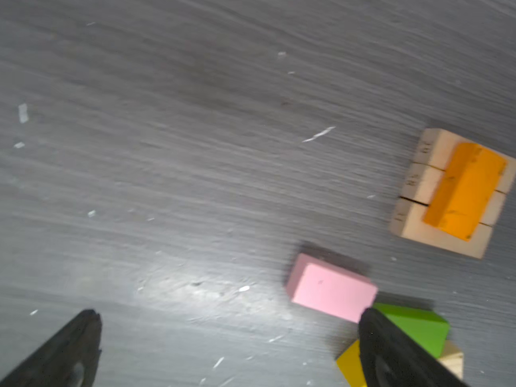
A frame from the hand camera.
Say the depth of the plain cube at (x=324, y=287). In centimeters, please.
Looks like 18.8 centimeters.
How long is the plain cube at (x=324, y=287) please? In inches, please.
I'd guess 2.5 inches.
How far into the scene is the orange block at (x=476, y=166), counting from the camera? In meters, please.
Around 0.175 meters.
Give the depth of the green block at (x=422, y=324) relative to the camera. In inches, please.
8.1 inches from the camera.
